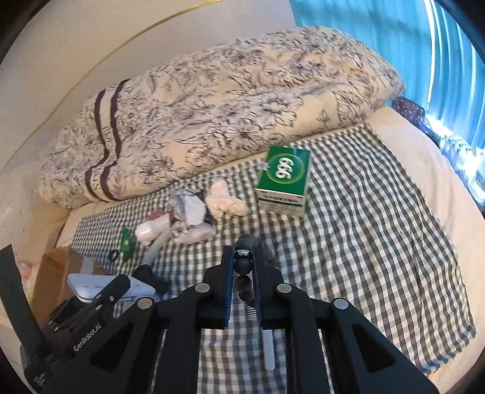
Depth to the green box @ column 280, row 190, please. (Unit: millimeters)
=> 268 mm or so.
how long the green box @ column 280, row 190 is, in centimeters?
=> Roughly 11.2 cm.
